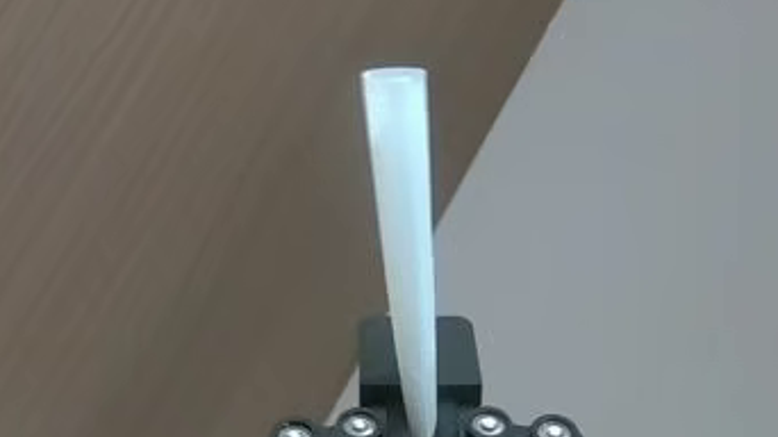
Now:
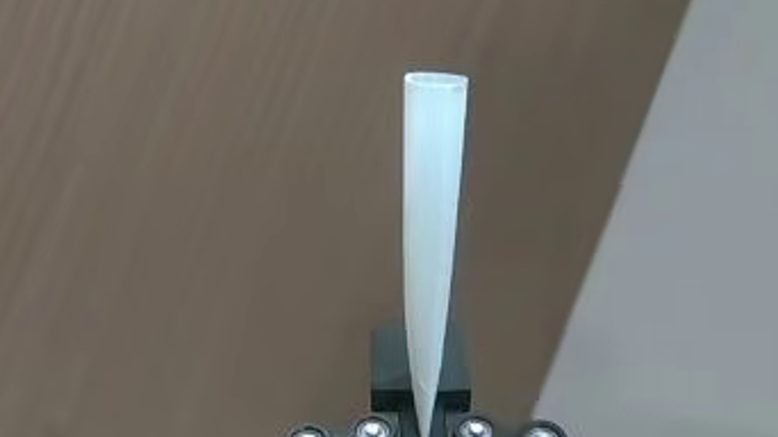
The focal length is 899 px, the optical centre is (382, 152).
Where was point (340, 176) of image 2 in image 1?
[170, 163]
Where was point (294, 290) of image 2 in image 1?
[99, 277]
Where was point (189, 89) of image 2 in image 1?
[26, 37]
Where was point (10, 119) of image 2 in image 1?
out of view
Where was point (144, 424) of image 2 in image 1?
out of view
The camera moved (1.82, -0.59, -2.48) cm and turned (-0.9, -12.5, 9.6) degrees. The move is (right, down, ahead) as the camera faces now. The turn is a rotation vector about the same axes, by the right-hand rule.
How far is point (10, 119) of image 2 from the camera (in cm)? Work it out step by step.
Same point in image 1: out of view, so can't triangulate
Depth ~ 34.4 cm
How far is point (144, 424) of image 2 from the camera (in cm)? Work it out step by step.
Same point in image 1: out of view, so can't triangulate
Depth ~ 44.9 cm
